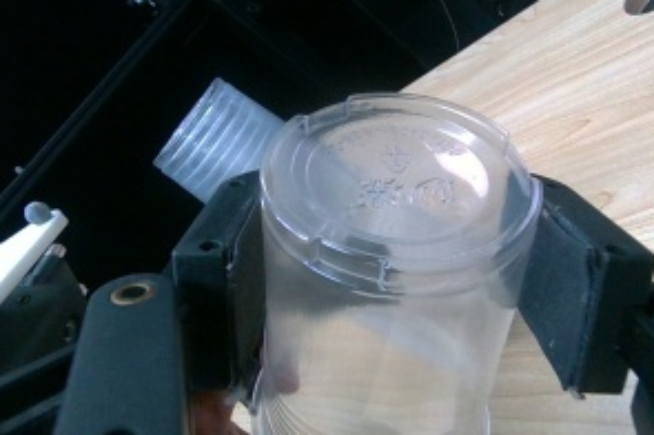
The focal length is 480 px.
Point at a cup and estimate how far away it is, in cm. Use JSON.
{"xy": [402, 194], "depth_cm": 9.5}
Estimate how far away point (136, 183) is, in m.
1.328
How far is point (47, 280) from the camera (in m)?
0.153
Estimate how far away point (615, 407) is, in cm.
18.2
